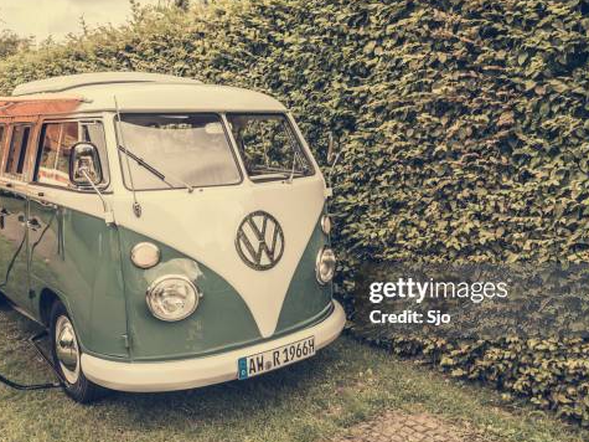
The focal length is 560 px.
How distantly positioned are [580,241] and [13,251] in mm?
4738

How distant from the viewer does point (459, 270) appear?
15.6 feet

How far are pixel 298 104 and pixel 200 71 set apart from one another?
2086mm

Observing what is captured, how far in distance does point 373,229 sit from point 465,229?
101cm

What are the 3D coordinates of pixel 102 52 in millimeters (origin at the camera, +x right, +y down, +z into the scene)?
(-3350, -2928, 9716)

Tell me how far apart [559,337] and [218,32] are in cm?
511

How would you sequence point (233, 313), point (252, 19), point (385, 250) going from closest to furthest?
point (233, 313)
point (385, 250)
point (252, 19)

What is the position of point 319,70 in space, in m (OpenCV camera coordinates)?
(0.25, -1.52, 5.64)

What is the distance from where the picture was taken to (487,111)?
4331 mm

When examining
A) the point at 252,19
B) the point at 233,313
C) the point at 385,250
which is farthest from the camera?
the point at 252,19

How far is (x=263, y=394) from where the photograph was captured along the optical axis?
460cm

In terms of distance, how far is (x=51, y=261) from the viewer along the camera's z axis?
4382 millimetres

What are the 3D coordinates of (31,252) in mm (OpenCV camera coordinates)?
(-2230, 268, 4736)

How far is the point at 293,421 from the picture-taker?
4.21 metres

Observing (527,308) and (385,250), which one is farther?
(385,250)

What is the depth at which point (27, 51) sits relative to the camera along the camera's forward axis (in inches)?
512

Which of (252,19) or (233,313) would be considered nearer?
(233,313)

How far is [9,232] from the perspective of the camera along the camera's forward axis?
204 inches

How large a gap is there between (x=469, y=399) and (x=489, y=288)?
2.99 ft

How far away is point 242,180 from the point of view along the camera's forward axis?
4301 millimetres

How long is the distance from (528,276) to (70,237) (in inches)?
135

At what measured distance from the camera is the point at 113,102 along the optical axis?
406cm
